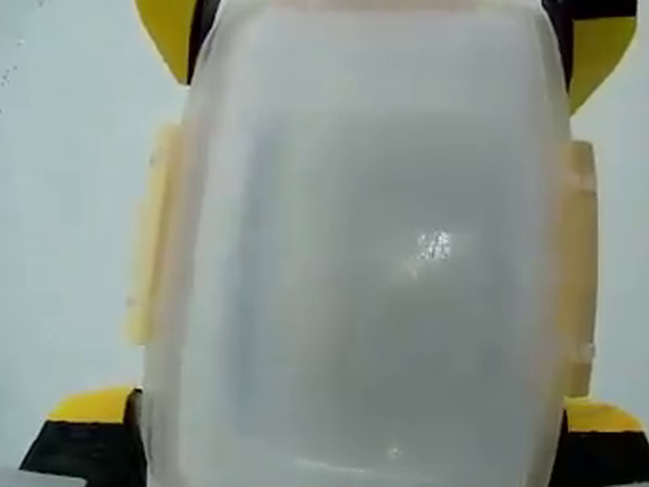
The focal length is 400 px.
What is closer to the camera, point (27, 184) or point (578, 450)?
point (578, 450)

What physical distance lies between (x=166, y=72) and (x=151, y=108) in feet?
0.08

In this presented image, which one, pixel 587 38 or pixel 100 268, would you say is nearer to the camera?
pixel 587 38

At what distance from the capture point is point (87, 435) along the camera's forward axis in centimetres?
7.1

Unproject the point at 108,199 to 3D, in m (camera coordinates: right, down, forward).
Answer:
(-0.126, -0.023, 0.207)

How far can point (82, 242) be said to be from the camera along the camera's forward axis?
0.21 metres

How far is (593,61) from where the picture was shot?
0.272 feet

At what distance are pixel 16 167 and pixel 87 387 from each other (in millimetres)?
181

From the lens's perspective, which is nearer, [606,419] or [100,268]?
[606,419]

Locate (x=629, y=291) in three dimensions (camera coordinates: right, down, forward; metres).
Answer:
(0.132, 0.024, 0.137)

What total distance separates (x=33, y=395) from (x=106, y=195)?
5.97 inches

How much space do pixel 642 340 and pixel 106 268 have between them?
0.890 ft

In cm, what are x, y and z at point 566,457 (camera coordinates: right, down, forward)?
(5.2, 4.9, 6.8)

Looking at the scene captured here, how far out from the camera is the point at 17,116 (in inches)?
9.94

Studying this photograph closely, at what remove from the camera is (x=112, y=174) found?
209mm

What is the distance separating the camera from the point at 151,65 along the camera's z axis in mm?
216

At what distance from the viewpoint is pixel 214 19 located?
0.336 feet

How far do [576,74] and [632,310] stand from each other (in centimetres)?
11.2

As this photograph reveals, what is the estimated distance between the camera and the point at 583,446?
0.07 meters

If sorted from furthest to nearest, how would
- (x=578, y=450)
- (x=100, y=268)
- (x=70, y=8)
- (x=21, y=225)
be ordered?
(x=70, y=8)
(x=21, y=225)
(x=100, y=268)
(x=578, y=450)

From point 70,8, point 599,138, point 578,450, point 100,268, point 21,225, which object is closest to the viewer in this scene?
point 578,450

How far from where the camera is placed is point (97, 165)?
214mm

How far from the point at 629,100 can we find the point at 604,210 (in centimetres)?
6.3
